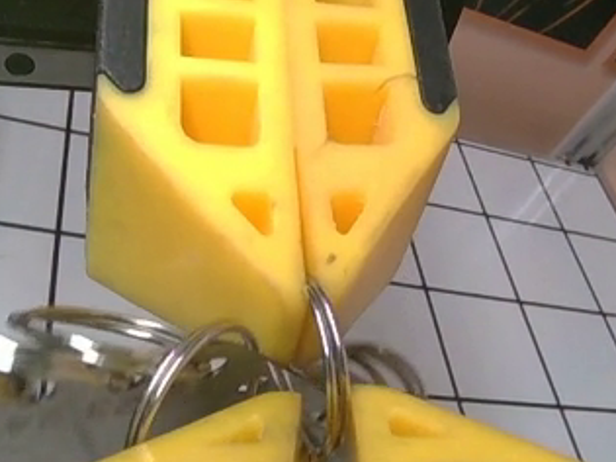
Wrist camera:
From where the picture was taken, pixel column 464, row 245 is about 716 millimetres away.
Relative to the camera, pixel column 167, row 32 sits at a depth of 101 millimetres.
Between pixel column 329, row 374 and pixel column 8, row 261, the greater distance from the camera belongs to pixel column 8, row 261.
